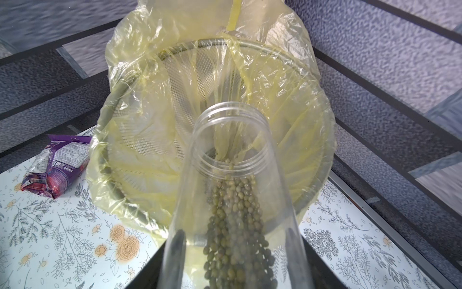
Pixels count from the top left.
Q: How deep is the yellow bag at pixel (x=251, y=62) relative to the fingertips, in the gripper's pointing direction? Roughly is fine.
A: 19 centimetres
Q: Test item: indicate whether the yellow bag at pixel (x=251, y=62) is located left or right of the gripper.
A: Right
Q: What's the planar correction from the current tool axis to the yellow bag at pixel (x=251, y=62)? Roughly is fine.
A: Right by 2 centimetres; up by 8 centimetres
